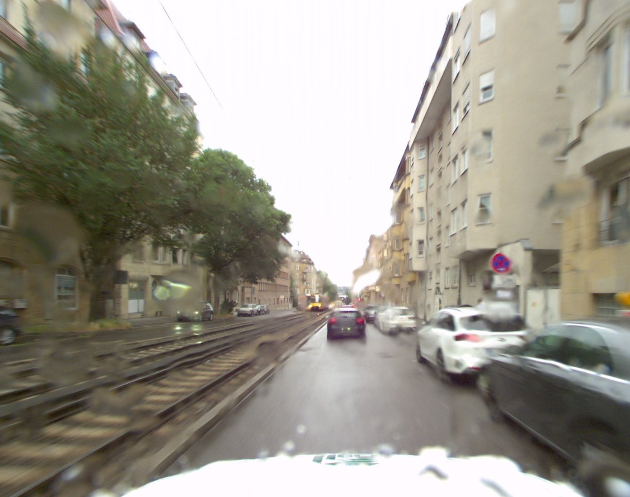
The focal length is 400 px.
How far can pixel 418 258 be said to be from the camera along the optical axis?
3297 centimetres

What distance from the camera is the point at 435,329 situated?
8.65m

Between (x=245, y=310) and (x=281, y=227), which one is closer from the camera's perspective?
(x=281, y=227)

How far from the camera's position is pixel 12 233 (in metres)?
20.6

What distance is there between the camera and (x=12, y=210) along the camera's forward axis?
68.8 ft

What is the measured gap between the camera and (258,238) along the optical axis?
38264 mm

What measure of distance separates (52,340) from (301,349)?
1017 cm

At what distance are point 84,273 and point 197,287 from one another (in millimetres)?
23979

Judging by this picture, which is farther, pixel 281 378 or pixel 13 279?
pixel 13 279

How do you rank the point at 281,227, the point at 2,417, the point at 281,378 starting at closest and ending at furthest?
the point at 2,417 → the point at 281,378 → the point at 281,227

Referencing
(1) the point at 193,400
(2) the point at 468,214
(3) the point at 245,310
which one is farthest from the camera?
(3) the point at 245,310

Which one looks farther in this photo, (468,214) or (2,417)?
(468,214)

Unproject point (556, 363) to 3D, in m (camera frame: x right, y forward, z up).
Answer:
(2.31, 3.53, -1.08)

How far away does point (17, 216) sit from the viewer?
21.0 metres

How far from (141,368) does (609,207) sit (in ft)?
41.3

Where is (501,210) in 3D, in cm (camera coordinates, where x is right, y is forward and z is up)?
(814, 1714, 157)

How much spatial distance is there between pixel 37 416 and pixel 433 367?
7563mm

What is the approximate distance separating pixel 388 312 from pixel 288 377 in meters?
13.2

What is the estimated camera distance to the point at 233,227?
123 ft

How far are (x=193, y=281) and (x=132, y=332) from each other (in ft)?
74.5

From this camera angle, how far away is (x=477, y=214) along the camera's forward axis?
17949 mm

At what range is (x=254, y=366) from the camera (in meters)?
10.1

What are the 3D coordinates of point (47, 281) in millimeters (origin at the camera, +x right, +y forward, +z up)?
(-14785, 22945, -1972)
